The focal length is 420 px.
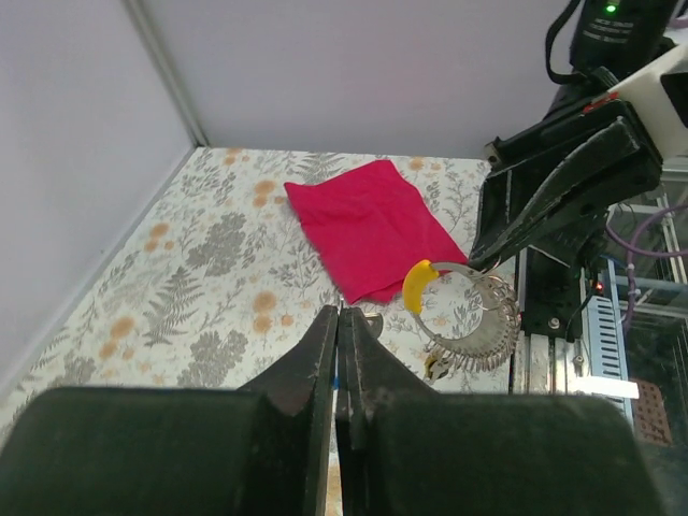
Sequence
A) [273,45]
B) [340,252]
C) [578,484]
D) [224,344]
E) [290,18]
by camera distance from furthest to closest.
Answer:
[273,45] → [290,18] → [340,252] → [224,344] → [578,484]

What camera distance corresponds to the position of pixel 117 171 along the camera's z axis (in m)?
0.804

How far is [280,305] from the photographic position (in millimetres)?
650

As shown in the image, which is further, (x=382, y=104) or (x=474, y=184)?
(x=382, y=104)

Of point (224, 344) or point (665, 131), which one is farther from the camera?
point (224, 344)

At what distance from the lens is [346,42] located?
74.0 cm

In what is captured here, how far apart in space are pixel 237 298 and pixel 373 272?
0.739 feet

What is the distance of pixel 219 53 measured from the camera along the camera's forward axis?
0.823 metres

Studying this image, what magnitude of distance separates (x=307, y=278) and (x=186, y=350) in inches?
8.40

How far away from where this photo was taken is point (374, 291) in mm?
612

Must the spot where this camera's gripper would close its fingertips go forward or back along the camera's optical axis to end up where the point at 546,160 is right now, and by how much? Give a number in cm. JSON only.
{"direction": "forward", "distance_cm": 13.1}

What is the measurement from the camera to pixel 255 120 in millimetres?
930

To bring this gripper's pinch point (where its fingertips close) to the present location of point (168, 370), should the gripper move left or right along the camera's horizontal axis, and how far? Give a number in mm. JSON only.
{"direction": "left", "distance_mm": 257}

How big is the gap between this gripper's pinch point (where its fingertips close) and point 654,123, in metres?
0.230

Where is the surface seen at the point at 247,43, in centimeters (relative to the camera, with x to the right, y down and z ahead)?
(-18.8, -42.0, 79.1)

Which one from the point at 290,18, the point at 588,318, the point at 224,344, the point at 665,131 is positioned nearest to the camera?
the point at 665,131

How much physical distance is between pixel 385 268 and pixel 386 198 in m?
0.159

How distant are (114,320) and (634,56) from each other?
0.744 metres

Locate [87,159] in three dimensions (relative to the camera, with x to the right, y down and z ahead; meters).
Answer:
(-0.462, -0.186, 0.738)

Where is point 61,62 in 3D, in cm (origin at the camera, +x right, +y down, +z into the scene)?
(-46.5, -32.8, 67.4)

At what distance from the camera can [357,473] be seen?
55mm

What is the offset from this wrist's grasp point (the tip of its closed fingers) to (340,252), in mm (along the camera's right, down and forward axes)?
(-6, -37, 518)

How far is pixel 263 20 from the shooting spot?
29.52 inches

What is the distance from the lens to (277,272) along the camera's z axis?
0.694 meters

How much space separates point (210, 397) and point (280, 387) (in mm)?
45

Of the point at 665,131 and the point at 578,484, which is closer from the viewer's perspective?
the point at 578,484

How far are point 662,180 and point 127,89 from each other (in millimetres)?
985
